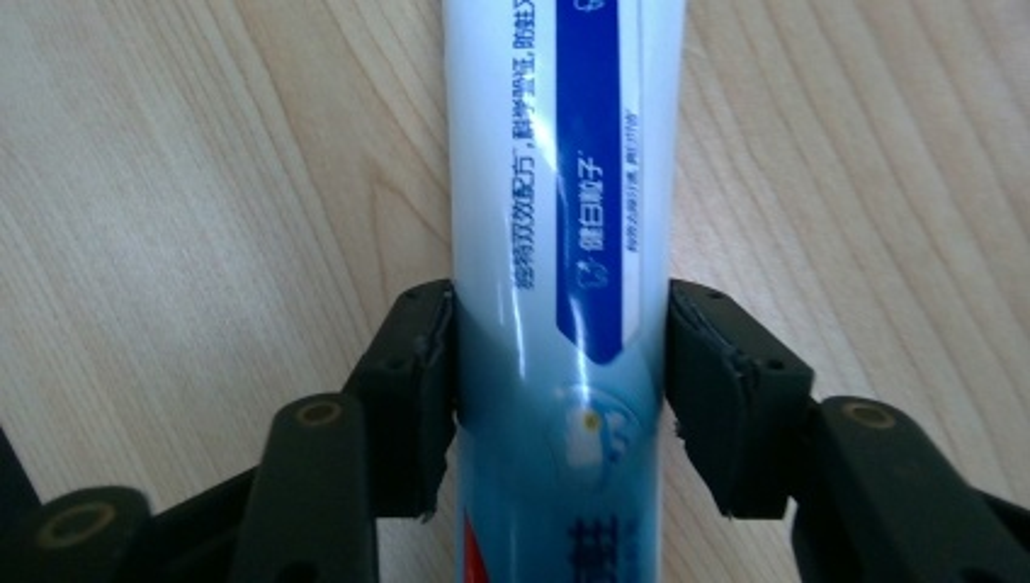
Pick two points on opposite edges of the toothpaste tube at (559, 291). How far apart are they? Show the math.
True span ~ 3.2 cm
Edge pixels: (457, 291), (666, 291)
Apparent span = 666 - 457 = 209 px
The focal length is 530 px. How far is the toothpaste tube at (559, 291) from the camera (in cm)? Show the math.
Distance = focal length * true span / apparent span = 530 * 3.2 / 209 = 8.1 cm
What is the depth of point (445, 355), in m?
0.078
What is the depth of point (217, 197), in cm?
11.7
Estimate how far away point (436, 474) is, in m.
0.075
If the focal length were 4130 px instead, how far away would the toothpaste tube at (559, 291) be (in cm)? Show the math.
Distance = focal length * true span / apparent span = 4130 * 3.2 / 209 = 63.2 cm
